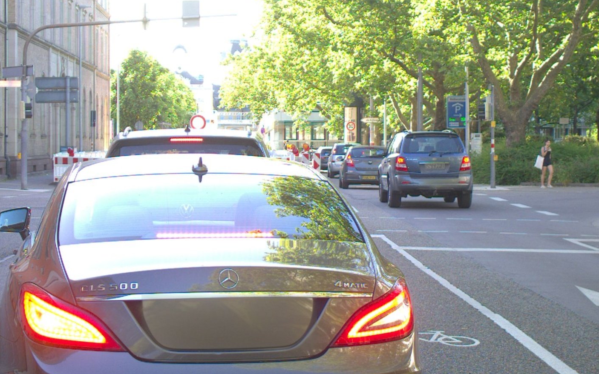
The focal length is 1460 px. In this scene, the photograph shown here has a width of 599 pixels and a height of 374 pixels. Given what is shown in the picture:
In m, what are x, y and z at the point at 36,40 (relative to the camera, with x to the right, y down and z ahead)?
(-10.67, -5.93, 58.90)

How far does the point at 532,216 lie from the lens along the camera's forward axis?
98.4 feet

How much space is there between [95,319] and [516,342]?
6.19m

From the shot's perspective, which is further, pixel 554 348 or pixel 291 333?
pixel 554 348

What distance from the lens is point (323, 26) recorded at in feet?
241

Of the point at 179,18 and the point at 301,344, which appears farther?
the point at 179,18

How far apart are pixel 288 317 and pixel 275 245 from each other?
1.48 feet

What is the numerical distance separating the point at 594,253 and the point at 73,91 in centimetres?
4209

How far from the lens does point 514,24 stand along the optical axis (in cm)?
5369

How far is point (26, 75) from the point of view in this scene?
56.3 meters

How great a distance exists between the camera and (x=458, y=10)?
52689 mm

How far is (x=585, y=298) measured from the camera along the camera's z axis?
577 inches

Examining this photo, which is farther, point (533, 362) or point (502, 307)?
point (502, 307)

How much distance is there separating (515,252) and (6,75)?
118ft

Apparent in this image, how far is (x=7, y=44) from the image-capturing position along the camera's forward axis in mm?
53658

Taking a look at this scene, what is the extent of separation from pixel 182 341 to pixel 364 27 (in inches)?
2468

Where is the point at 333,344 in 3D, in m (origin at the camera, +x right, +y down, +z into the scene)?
(0.13, 0.61, 5.74)

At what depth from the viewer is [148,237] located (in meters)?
6.49

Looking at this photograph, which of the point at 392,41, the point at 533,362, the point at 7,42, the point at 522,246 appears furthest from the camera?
the point at 392,41

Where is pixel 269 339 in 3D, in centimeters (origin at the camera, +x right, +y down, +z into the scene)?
(-12, 59, 572)

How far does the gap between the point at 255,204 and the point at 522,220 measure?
70.0 ft

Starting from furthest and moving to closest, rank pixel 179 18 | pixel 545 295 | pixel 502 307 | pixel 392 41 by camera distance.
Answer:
pixel 392 41 → pixel 179 18 → pixel 545 295 → pixel 502 307

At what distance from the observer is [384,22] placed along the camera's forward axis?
65721mm
